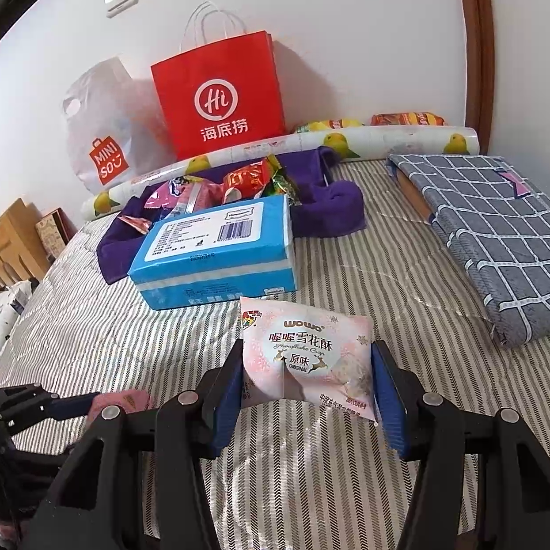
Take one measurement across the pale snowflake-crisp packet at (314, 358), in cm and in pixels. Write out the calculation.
Physical size ≈ 5.0 cm
Opposite edges: (244, 351), (371, 365)
Apparent size = √((371 − 244)² + (365 − 351)²) = 128 px
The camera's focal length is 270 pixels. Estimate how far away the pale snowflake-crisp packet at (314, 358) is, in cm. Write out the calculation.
Distance = focal length × physical size / apparent size = 270 × 5.0 / 128 = 10.5 cm
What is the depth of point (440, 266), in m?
0.25
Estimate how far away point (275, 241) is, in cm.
21.1
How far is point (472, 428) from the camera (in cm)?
6.3
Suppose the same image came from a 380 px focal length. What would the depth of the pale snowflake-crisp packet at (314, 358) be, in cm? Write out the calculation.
Distance = focal length × physical size / apparent size = 380 × 5.0 / 128 = 14.8 cm
